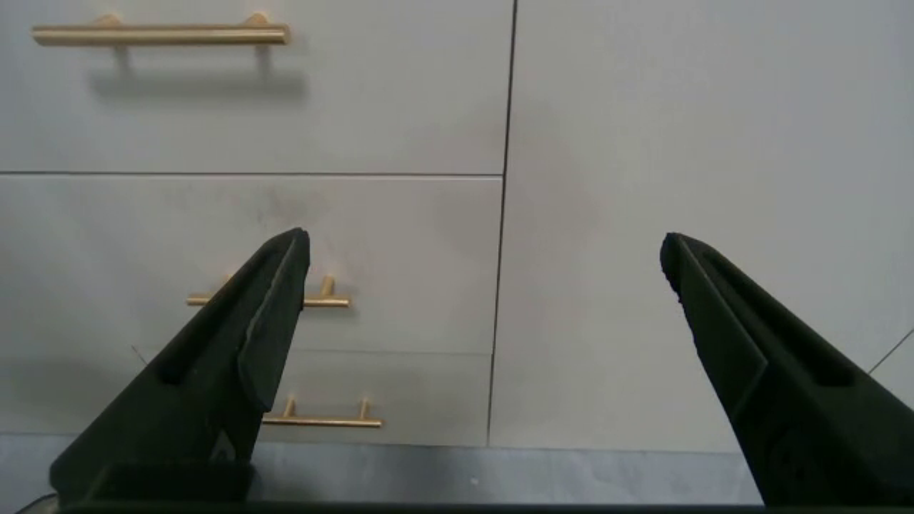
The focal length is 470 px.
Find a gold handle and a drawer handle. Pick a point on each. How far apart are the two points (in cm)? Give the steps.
Gold handle: at (316, 300), depth ≈ 42.4 cm
Drawer handle: at (106, 33), depth ≈ 25.3 cm
Offset across the image ≈ 17.5 cm
Depth offset = 42.4 − 25.3 = 17.1 cm
Straight-line distance = √(offset across the image² + depth offset²) = √(17.5² + 17.1²) = 24.5 cm
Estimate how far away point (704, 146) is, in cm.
32.6
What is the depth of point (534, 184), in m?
0.353
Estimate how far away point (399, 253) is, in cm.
40.6
